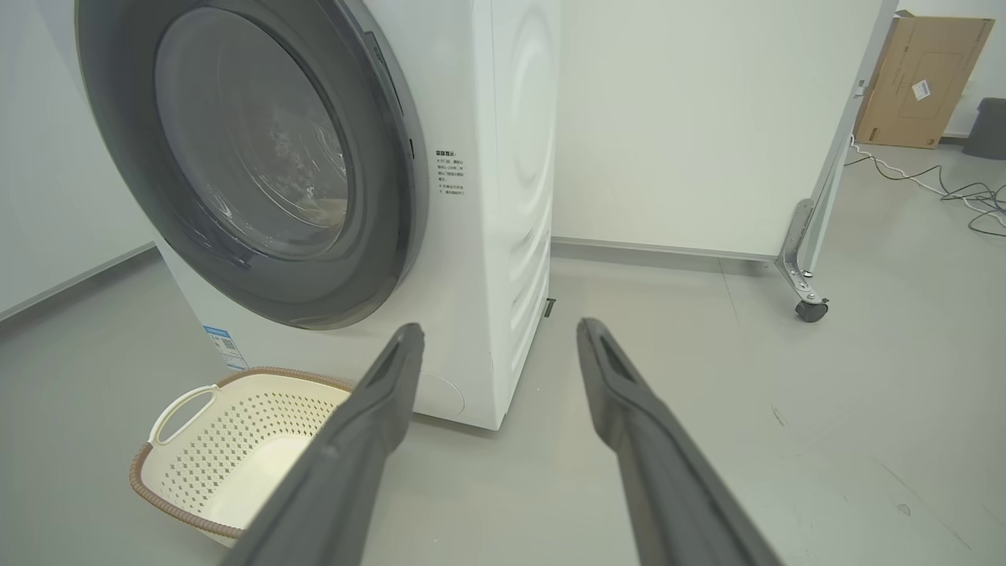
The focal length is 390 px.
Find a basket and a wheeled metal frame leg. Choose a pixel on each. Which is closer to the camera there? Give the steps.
Basket: at (207, 472), depth ≈ 57.7 cm
Wheeled metal frame leg: at (812, 307), depth ≈ 88.8 cm
Compare the depths: 57.7 < 88.8
Closer: basket
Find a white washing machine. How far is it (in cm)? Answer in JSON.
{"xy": [382, 95], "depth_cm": 35.9}
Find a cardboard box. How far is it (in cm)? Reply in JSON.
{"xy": [930, 52], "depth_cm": 184.4}
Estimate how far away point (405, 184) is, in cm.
39.7
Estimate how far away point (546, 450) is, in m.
0.64
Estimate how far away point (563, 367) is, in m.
0.80
